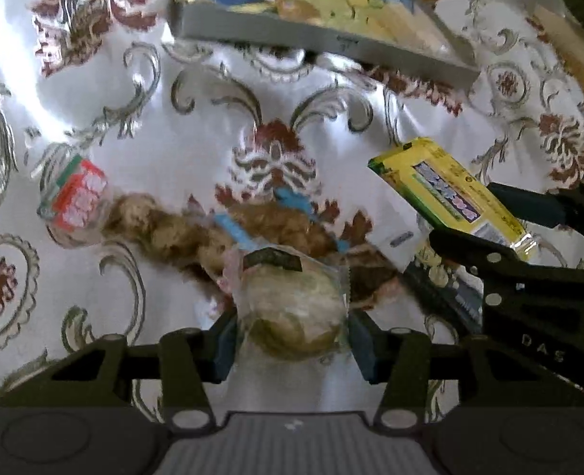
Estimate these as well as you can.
I want to know how far the grey tray near x=320, y=37 is from the camera. Report lengths in inches. Leave out the unit. 12.4
Checking: how far is point x=110, y=187 from my camera right now (inches)? Leave out the unit. 8.5
How far does the brown twisted pastry near x=168, y=227 sit from the red-and-white packet near x=77, y=199 (inches)? Leave out the unit. 2.5
Tell me if point x=143, y=241 is nearer to the camera than 10 in. Reply YES or NO. YES
